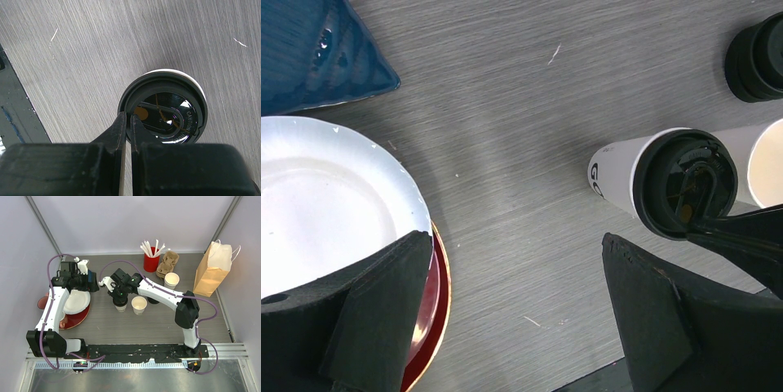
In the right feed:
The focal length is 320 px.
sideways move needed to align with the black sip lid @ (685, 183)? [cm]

About 12.4 centimetres to the right, I think.

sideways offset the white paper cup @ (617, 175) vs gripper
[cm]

8.5 centimetres to the right, more or less.

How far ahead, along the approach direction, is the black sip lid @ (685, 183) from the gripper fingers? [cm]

7.5 centimetres more.

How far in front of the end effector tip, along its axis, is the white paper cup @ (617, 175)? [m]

About 0.107 metres along the axis.

